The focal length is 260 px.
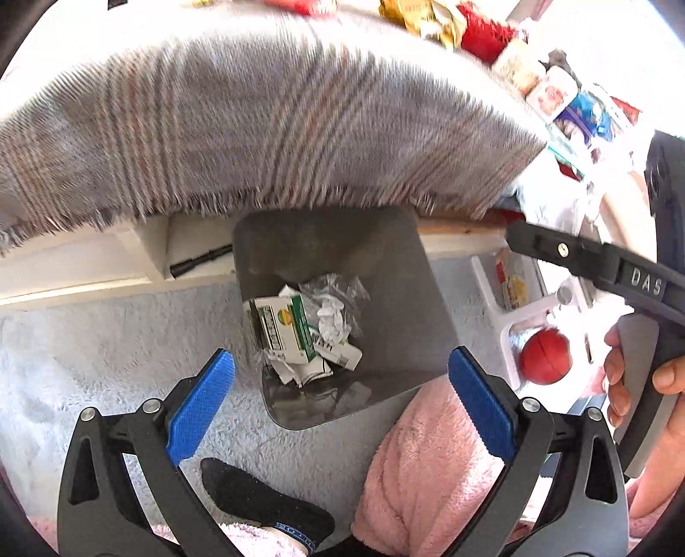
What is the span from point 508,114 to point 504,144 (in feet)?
0.12

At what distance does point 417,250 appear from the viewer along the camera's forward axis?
0.927ft

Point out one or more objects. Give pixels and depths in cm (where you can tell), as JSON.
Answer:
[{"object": "black sock", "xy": [266, 505]}, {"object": "red ball", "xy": [546, 357], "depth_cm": 46.2}, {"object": "white plastic rack", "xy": [505, 309], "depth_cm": 59.5}, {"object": "dark grey bin", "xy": [407, 300], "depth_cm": 30.9}, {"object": "crumpled white tissue", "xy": [332, 317], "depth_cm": 39.4}, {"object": "fringed plaid cloth", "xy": [256, 142], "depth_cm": 15.9}]

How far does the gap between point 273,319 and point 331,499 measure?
1.043 feet

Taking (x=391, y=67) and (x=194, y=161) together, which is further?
(x=194, y=161)

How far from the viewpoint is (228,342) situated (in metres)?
0.38

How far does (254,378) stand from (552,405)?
0.83 meters

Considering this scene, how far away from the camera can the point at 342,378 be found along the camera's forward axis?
386mm

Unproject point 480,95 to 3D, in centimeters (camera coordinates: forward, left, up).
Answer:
(16.2, -11.6, 15.2)

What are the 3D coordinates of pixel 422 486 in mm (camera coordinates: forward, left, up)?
(262, -107, -281)

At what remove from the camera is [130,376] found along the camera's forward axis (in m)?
0.30

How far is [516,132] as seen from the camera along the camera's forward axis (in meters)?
0.19

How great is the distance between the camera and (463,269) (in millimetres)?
601

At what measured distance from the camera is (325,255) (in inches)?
13.85

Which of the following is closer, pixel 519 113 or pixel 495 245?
pixel 519 113

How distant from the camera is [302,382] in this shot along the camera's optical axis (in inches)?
14.30

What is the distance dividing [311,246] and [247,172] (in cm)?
15.7

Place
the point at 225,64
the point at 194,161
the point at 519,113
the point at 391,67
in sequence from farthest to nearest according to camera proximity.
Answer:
the point at 519,113
the point at 194,161
the point at 391,67
the point at 225,64
